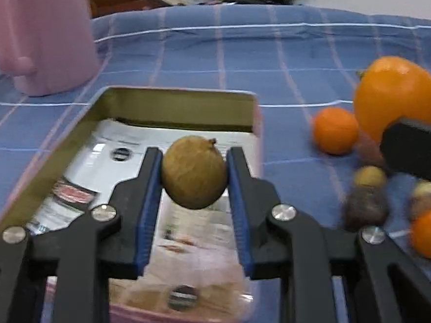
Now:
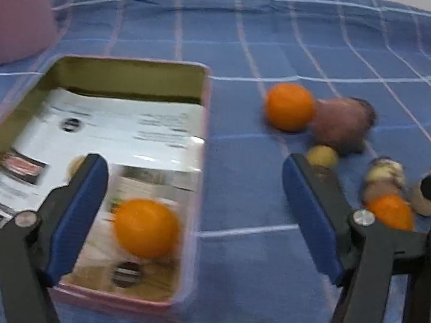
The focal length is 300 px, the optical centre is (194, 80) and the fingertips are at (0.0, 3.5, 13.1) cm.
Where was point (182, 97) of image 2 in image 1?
[229, 125]
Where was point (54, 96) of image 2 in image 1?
[103, 127]
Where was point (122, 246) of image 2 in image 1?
[177, 271]
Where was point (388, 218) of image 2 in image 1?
out of view
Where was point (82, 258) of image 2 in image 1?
[139, 281]
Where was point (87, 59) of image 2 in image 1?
[134, 89]
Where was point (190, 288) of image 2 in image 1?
[249, 308]
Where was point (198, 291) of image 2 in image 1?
[257, 311]
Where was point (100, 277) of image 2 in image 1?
[155, 301]
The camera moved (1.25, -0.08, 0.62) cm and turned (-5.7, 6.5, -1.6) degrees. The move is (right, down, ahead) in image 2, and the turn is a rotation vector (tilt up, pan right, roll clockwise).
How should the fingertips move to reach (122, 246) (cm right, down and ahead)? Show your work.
Same point in image 1: (177, 271)
Lens distortion: too large to triangulate
Estimated depth ≈ 15.0 cm
Right of the camera ≈ -4.1 cm
Down from the camera ≈ 9.5 cm
Offset = (right, down, depth) - fingertips = (-4.1, 9.5, 15.0) - (0.0, 3.5, 13.1) = (-4.1, 6.0, 1.9) cm
Is that point where the fingertips would close? no
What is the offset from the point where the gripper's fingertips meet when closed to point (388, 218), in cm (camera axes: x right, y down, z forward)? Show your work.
Same point in image 1: out of view, so can't triangulate
Estimated depth ≈ 15.0 cm
Right of the camera ≈ 12.6 cm
Down from the camera ≈ 9.0 cm
Offset = (right, down, depth) - fingertips = (12.6, 9.0, 15.0) - (0.0, 3.5, 13.1) = (12.6, 5.5, 1.9) cm
Is that point where the fingertips would close? no
